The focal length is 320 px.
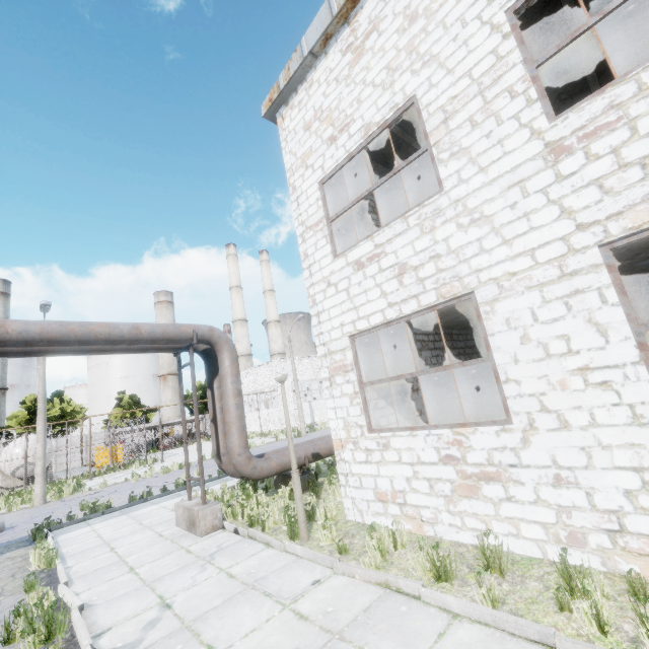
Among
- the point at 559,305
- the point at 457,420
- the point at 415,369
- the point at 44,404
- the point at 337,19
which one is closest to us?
the point at 559,305

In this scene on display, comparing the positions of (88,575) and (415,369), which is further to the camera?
(415,369)

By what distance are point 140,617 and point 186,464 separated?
4.50 metres

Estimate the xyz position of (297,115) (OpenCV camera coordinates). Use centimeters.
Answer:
(-73, -571, 884)

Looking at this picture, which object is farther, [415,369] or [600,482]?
[415,369]

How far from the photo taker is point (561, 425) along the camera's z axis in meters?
4.36

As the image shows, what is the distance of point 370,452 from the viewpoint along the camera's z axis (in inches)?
265

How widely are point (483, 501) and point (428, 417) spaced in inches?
190

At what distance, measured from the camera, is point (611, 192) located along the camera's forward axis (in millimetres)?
4039

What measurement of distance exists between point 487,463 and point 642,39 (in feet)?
43.9

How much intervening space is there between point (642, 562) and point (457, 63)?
757cm

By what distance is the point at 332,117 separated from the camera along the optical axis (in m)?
7.83

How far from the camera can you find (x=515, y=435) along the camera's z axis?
15.6 ft

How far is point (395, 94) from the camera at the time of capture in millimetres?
6469

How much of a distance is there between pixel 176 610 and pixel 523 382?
6140mm

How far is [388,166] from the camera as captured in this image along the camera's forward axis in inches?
492

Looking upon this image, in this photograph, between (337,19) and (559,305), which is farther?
(337,19)

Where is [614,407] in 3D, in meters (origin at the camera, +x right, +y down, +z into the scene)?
(3.55, 1.01, 3.98)

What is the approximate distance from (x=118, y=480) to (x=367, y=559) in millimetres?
22074

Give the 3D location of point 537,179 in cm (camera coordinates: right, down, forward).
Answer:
(304, -206, 463)

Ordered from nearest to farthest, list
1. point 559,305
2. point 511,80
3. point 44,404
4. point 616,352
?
point 616,352, point 559,305, point 511,80, point 44,404

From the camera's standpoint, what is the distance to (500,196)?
4.99 m

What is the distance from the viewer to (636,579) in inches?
138
